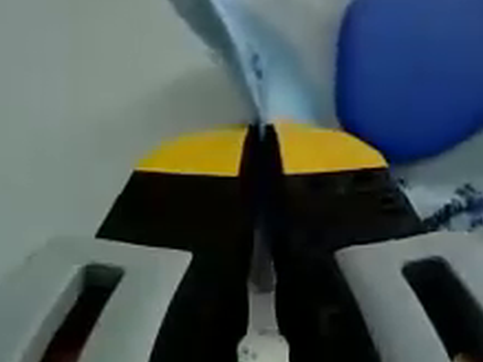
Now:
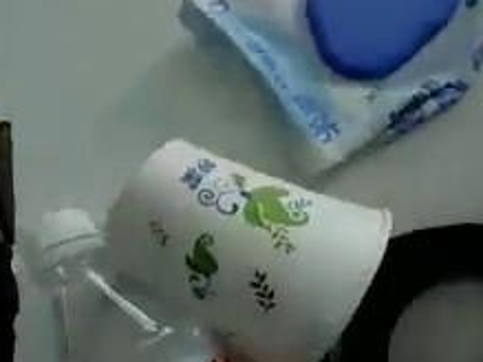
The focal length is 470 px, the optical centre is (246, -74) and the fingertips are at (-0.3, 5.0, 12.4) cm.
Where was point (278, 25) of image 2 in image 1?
[295, 44]
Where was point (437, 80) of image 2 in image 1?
[479, 187]
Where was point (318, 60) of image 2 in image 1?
[331, 113]
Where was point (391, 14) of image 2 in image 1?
[450, 70]
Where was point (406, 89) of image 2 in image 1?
[439, 191]
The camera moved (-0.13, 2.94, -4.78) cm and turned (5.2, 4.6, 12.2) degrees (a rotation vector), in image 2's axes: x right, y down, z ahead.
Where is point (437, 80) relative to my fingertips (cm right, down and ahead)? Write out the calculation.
Same point in image 1: (479, 187)
Lens distortion: too large to triangulate
Depth by eye ≈ 22.4 cm
Right of the camera ≈ 10.1 cm
Down from the camera ≈ 8.1 cm
From the fingertips = (right, down, depth) - fingertips = (10.1, 8.1, 22.4) - (-0.3, 5.0, 12.4) = (10.4, 3.1, 10.0) cm
Is that point where the fingertips would close? no
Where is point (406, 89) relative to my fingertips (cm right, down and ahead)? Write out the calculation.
Same point in image 1: (439, 191)
Lens distortion: too large to triangulate
Depth by eye ≈ 21.6 cm
Right of the camera ≈ 8.1 cm
Down from the camera ≈ 8.2 cm
From the fingertips = (right, down, depth) - fingertips = (8.1, 8.2, 21.6) - (-0.3, 5.0, 12.4) = (8.4, 3.2, 9.2) cm
Is that point where the fingertips would close? no
